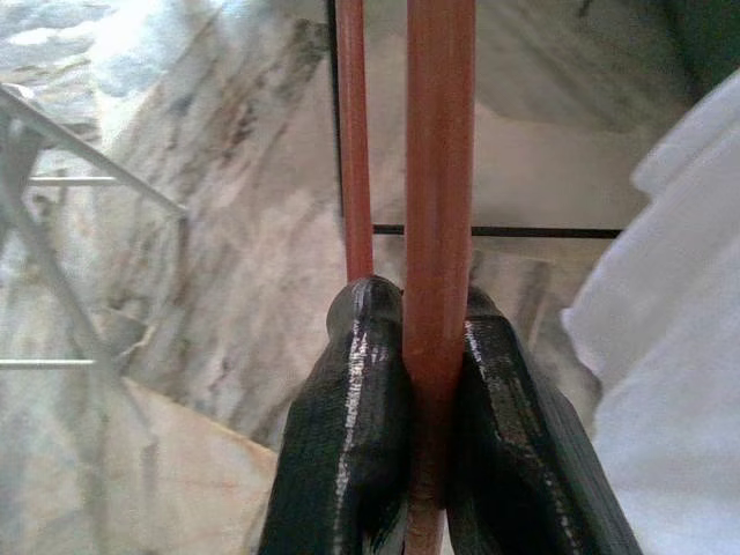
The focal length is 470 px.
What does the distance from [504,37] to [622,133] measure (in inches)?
13.07

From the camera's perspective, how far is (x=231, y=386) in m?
0.782

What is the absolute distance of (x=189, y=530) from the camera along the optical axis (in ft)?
2.320

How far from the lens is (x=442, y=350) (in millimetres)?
63

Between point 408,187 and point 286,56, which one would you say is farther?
point 286,56

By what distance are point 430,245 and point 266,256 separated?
2.717 feet

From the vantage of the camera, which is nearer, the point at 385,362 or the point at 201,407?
the point at 385,362

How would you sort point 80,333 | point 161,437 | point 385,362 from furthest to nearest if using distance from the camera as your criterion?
point 161,437 > point 80,333 > point 385,362

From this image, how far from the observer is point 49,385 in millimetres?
792

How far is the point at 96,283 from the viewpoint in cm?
85.6

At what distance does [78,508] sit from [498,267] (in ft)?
2.579

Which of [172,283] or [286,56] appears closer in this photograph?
[172,283]

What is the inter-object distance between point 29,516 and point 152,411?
223 millimetres

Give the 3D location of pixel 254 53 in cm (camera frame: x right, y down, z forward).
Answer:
(-25.5, -48.9, 103.9)

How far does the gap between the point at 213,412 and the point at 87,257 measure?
390 millimetres

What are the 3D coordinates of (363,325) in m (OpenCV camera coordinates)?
(-0.001, 0.008, 0.068)

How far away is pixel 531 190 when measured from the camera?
34.87 inches

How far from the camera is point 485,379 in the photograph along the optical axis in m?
0.060

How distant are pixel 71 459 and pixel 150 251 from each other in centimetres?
36.8

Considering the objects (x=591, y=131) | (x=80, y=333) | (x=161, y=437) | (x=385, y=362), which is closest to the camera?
(x=385, y=362)

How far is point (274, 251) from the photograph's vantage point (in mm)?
867

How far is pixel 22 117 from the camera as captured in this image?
48.6cm

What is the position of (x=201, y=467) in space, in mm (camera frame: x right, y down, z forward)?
(-265, 306, 738)
